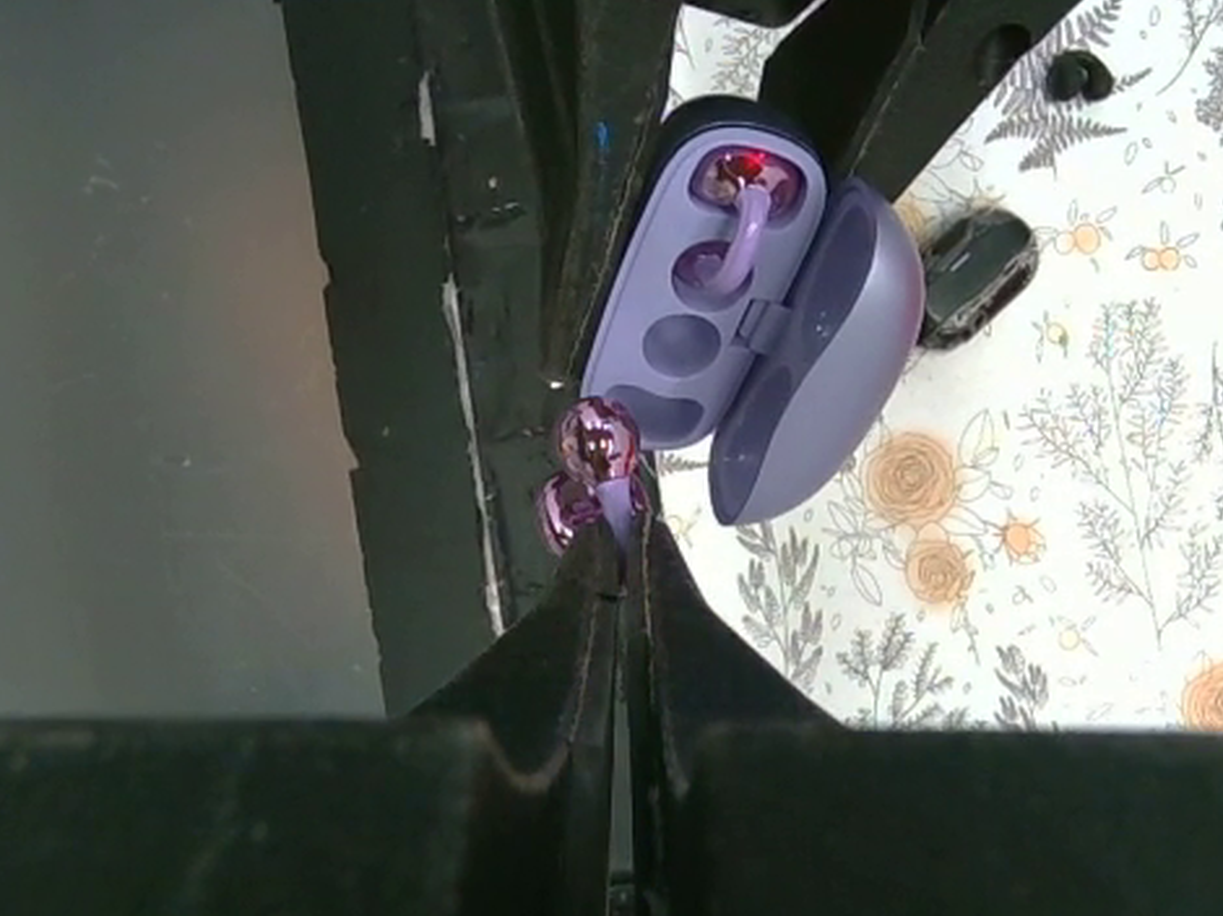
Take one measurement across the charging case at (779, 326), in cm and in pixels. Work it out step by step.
True size ≈ 4.7 cm
Edges: (621, 275), (903, 366)
Size in pixels = √((903 − 621)² + (366 − 275)²) = 296 px
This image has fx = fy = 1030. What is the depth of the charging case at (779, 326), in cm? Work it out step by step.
Depth = focal length × true size / size in pixels = 1030 × 4.7 / 296 = 16.4 cm
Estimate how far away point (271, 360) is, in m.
0.444
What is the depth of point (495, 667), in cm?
9.0
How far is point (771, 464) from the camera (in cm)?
16.3
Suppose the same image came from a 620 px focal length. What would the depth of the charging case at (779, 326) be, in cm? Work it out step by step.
Depth = focal length × true size / size in pixels = 620 × 4.7 / 296 = 9.8 cm
